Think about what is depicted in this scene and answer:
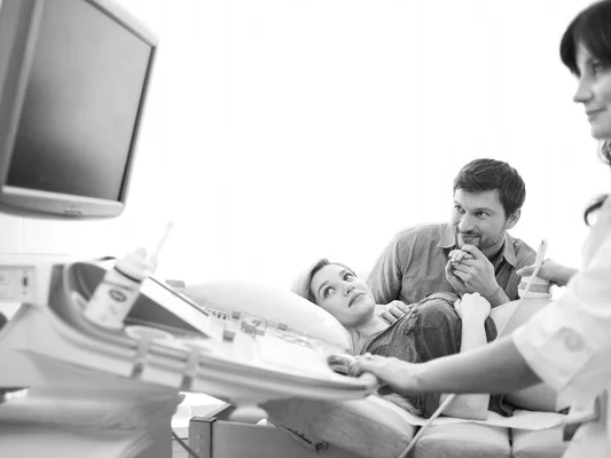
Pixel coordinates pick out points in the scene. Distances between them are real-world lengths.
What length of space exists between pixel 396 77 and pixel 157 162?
3.67ft

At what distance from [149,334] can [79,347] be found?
0.30 feet

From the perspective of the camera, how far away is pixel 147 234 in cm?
265

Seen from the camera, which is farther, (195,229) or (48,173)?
(195,229)

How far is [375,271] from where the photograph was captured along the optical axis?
2437 mm

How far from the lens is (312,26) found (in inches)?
114

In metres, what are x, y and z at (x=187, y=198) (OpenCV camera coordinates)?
(-0.47, -0.12, 2.71)

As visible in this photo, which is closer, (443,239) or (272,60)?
(443,239)

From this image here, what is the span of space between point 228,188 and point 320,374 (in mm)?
1852

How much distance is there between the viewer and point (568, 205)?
10.1 ft

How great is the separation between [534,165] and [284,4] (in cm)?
131

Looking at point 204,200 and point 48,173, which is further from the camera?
point 204,200

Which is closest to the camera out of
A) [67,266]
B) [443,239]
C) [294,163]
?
[67,266]

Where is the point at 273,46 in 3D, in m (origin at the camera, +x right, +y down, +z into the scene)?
(-0.13, -0.76, 2.84)

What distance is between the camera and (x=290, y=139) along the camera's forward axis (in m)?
2.84

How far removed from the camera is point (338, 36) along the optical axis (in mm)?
2938

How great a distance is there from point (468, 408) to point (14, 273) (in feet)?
3.42

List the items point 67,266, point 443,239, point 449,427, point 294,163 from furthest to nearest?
point 294,163 > point 443,239 > point 449,427 > point 67,266

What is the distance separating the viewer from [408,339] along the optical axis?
1666 millimetres

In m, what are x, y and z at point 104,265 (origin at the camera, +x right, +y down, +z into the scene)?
(-0.28, 0.05, 0.95)

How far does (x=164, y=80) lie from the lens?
2.68 m

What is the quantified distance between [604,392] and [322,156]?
6.75 feet

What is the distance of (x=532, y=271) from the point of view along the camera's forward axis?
1362 millimetres
